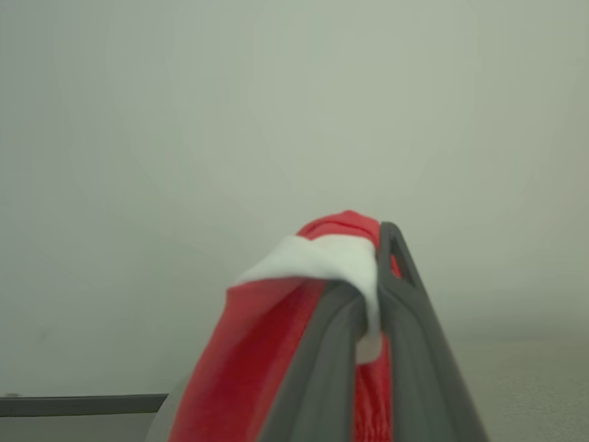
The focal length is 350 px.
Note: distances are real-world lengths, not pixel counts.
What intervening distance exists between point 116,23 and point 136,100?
0.09 m

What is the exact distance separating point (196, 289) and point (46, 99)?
33.6 centimetres

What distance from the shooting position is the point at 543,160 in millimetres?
533

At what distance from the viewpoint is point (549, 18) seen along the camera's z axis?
0.43 m

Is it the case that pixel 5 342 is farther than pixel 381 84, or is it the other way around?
pixel 5 342

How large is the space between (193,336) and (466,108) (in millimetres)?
606

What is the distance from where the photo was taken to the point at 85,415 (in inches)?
25.79

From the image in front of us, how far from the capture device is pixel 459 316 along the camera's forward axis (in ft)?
2.26

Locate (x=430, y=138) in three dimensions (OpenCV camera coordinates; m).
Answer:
(0.203, -0.125, 0.513)

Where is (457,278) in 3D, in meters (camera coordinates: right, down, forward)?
(0.312, 0.110, 0.648)

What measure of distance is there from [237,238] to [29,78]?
12.68 inches

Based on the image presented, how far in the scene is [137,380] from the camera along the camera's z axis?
73.1 cm

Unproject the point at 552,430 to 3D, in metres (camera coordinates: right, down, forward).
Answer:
(0.240, 0.198, 0.296)

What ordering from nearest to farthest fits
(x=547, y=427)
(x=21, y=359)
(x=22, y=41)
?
(x=547, y=427), (x=22, y=41), (x=21, y=359)

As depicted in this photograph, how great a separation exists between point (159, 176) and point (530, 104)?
0.56 meters

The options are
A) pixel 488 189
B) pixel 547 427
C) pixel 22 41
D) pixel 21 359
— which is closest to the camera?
pixel 547 427

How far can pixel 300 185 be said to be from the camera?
54.6 cm

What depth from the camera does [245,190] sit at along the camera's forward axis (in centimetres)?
55.0

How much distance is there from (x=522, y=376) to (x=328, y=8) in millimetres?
487

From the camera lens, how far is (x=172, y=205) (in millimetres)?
558

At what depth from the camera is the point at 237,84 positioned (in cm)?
47.5

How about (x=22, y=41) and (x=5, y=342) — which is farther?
(x=5, y=342)

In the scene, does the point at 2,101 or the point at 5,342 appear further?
the point at 5,342
